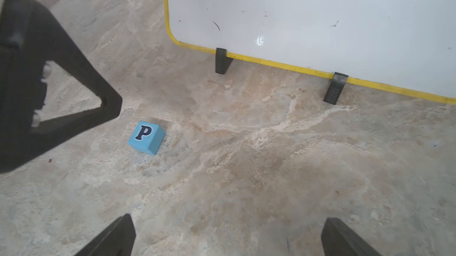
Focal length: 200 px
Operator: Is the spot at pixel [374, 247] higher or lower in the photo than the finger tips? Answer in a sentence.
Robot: The spot at pixel [374, 247] is lower in the photo.
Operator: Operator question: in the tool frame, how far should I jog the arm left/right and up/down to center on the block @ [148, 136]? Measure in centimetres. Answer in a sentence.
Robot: In the end effector's frame, pointing the fingers straight at the block @ [148, 136] calls for a shift of 9.2 centimetres to the left and 3.6 centimetres down.
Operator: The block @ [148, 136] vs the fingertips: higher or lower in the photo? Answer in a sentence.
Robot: The block @ [148, 136] is higher in the photo.
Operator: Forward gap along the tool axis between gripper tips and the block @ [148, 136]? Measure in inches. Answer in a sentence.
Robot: For the fingertips to be even with the block @ [148, 136], the arm must advance 5.0 inches.
